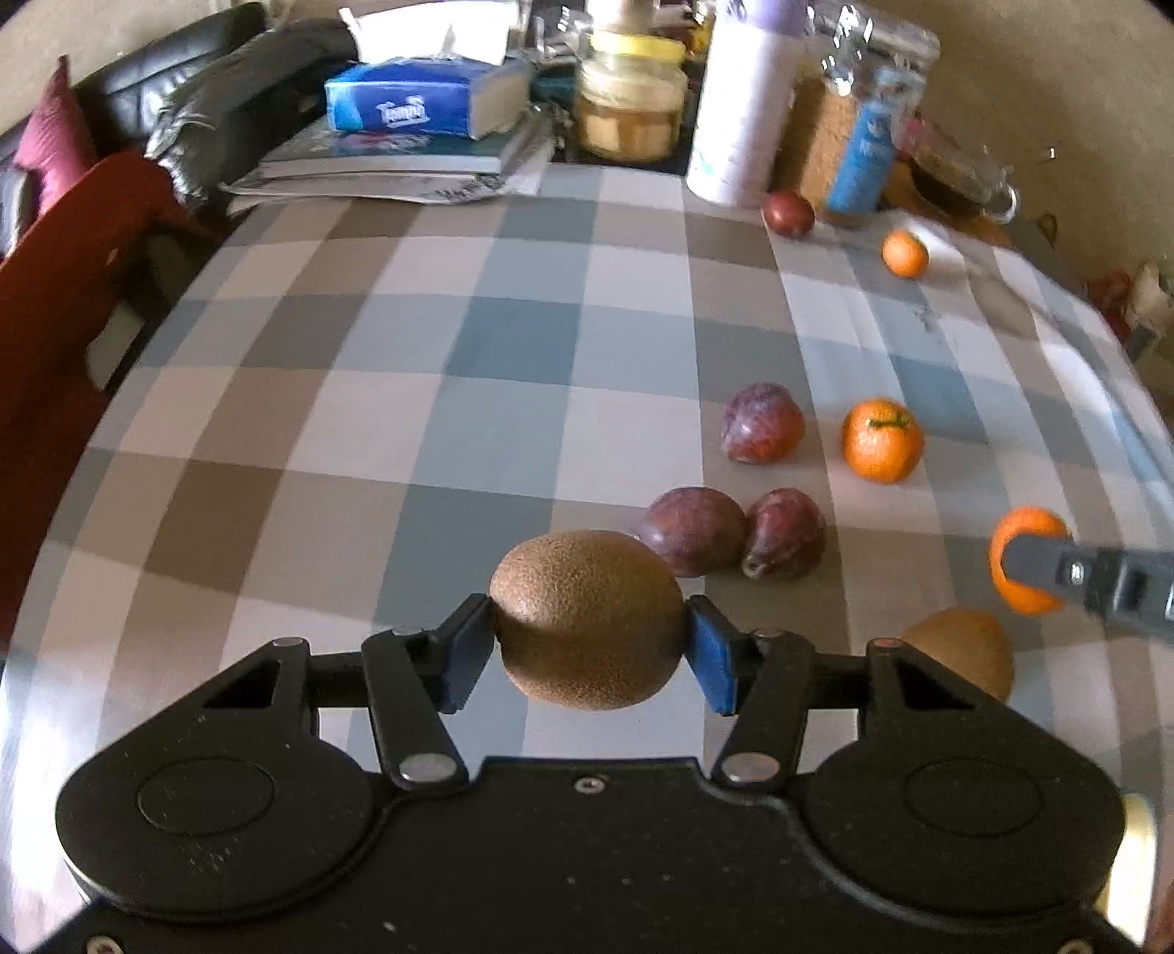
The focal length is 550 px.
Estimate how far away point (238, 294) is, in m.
0.30
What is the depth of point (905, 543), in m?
0.23
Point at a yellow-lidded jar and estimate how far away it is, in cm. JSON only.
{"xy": [632, 100], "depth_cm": 36.0}
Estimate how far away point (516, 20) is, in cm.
53.5
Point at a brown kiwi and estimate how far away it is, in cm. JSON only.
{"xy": [588, 621], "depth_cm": 12.3}
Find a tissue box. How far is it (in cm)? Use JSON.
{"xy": [426, 96], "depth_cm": 35.6}
